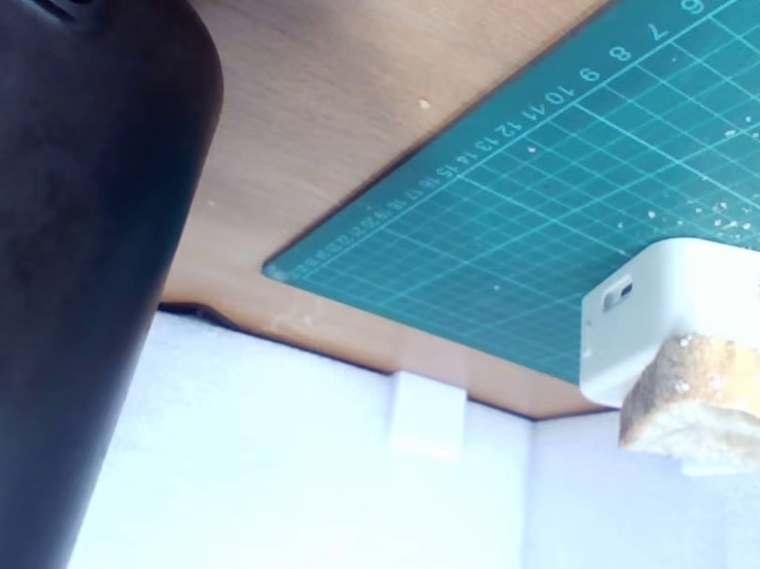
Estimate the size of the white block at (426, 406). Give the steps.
Real size: about 6.8 cm
Edges: (423, 453), (429, 379)
Size in pixels = sqrt((429 - 423)^2 + (453 - 379)^2) = 74 px
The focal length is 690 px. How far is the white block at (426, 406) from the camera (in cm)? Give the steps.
Depth = focal length * real size / size in pixels = 690 * 6.8 / 74 = 63.4 cm
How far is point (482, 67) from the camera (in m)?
0.274
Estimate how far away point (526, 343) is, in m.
0.533
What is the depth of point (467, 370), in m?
0.630
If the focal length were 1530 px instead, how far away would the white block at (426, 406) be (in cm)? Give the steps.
Depth = focal length * real size / size in pixels = 1530 * 6.8 / 74 = 140.6 cm
